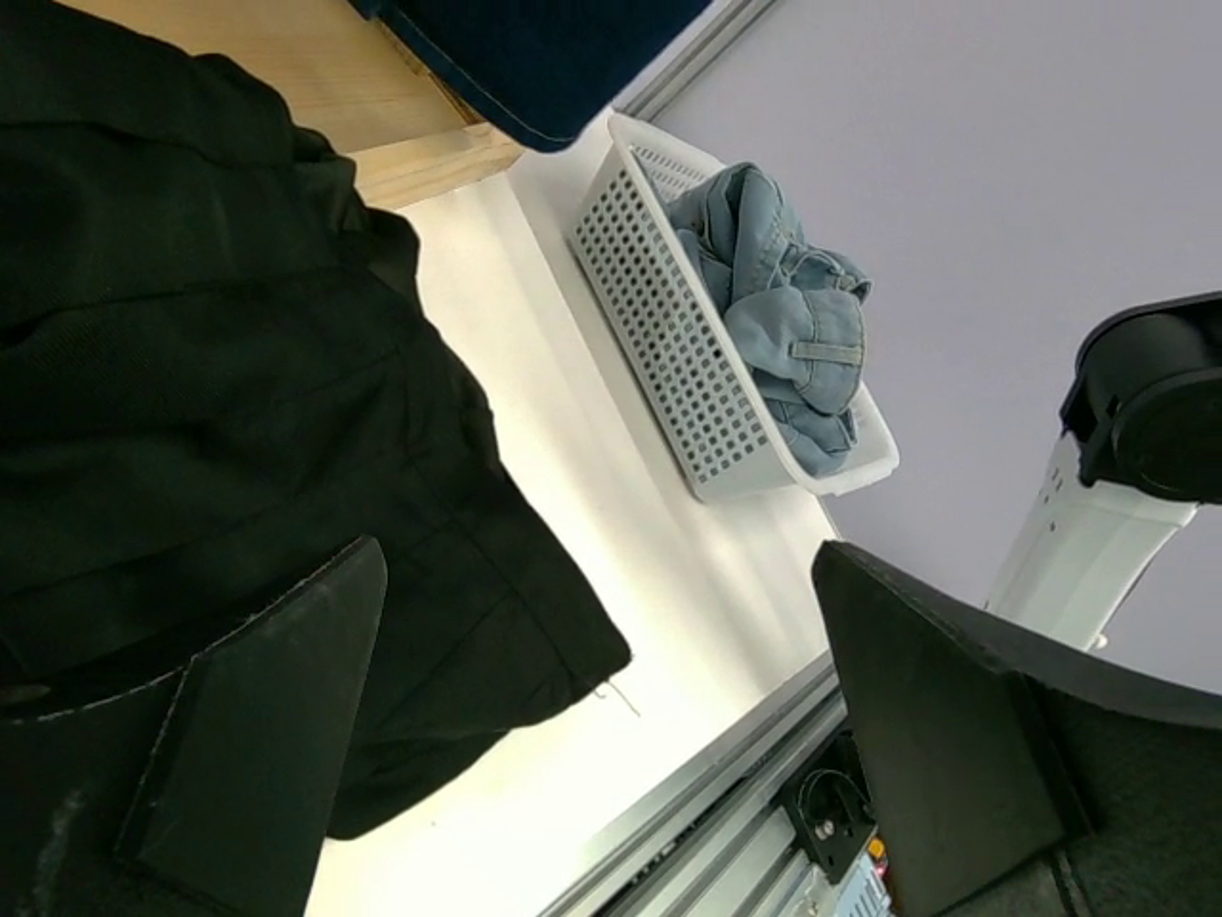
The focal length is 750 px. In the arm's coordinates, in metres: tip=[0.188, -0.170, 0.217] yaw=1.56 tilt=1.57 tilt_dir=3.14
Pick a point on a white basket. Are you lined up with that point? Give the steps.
White basket: pixel (722, 434)
Going straight down, the gripper lands at: (197, 793)
Offset right in the picture ≈ 0.261 m
Offset up in the picture ≈ 0.309 m
Picture right, in the arm's axes = (cos(yaw), sin(yaw)) = (cos(1.56), sin(1.56)) = (0.011, 1.000)
Picture up, in the arm's axes = (-sin(yaw), cos(yaw)) = (-1.000, 0.011)
Move = offset right × picture right + offset up × picture up = 0.261 × (0.011, 1.000) + 0.309 × (-1.000, 0.011) = (-0.306, 0.264) m
New position = tip + move = (0.188, -0.170) + (-0.306, 0.264) = (-0.118, 0.094) m
Distance to move = √((-0.306)² + 0.264²) = 0.404 m
Lined up (within 0.02 m)? 0.404 ≥ 0.02, so no
